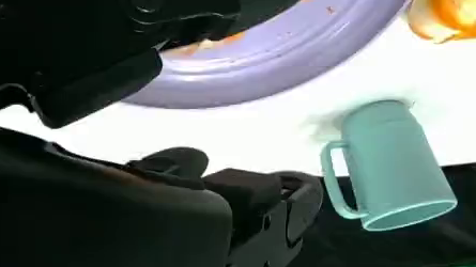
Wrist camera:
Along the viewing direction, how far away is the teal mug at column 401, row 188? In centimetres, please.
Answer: 32.3 centimeters.
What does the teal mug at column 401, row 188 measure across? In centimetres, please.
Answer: 9.4 centimeters.
